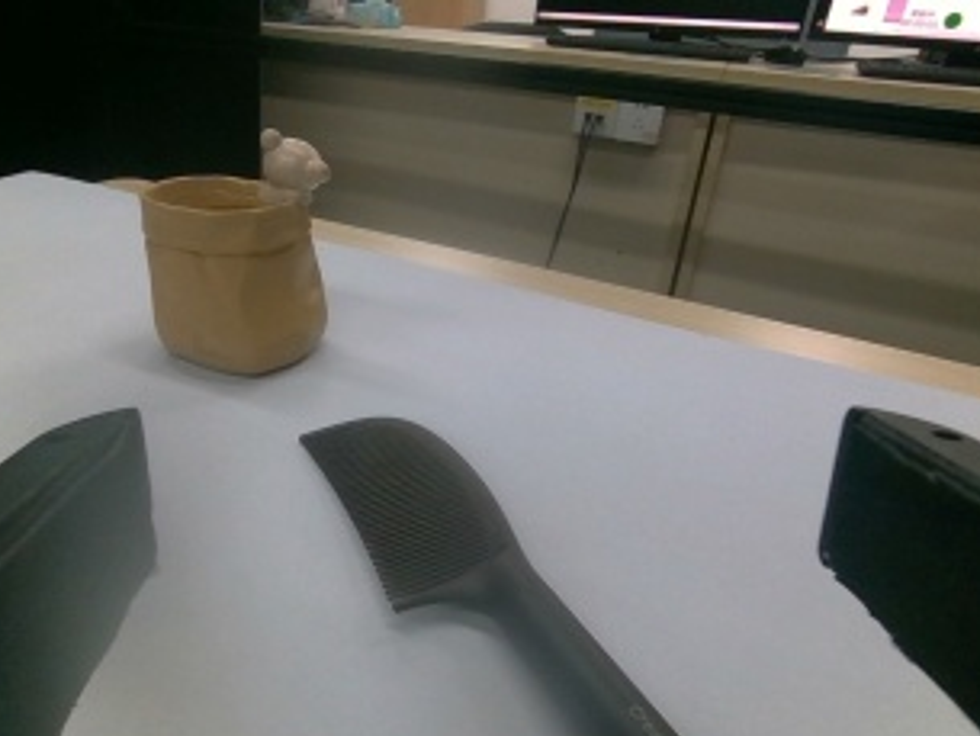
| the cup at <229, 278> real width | 75 mm. |
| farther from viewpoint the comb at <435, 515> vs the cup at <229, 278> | The cup. |
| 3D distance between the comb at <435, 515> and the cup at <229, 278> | 144 mm. |
